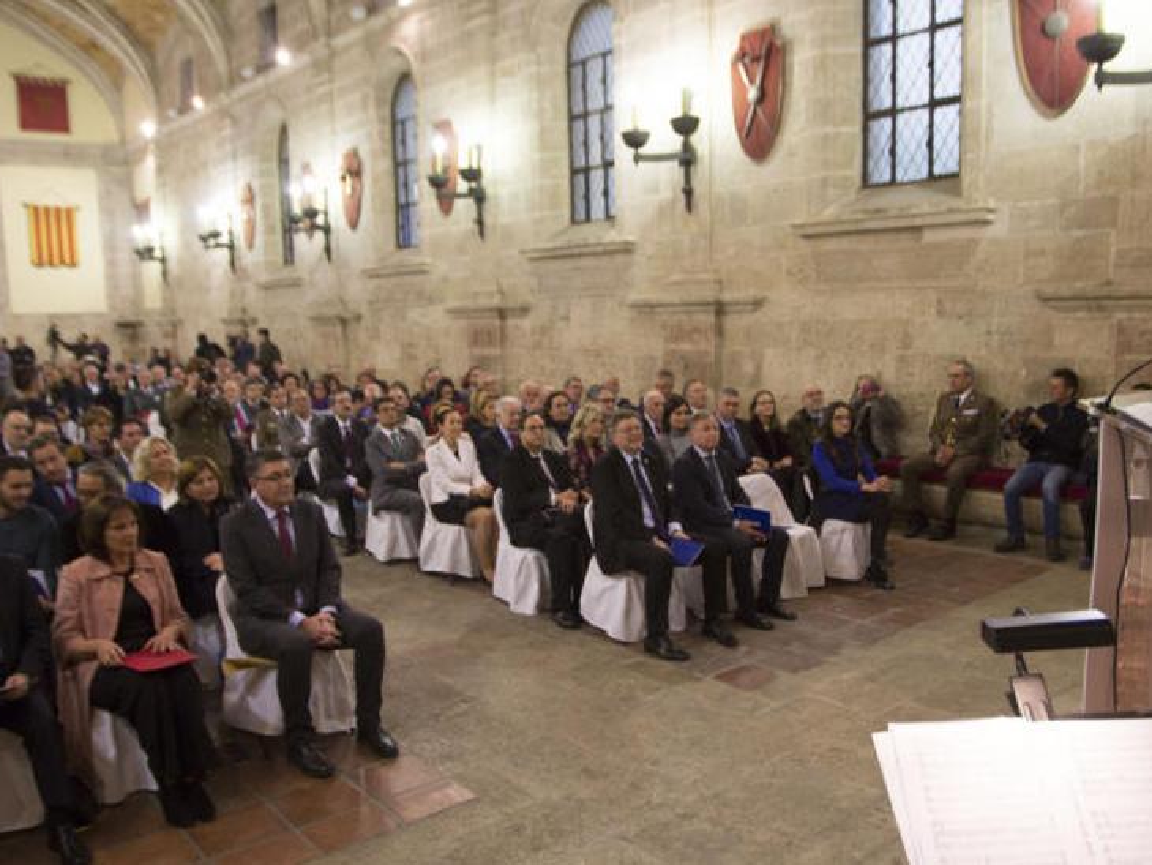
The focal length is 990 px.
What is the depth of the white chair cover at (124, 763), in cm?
395.1
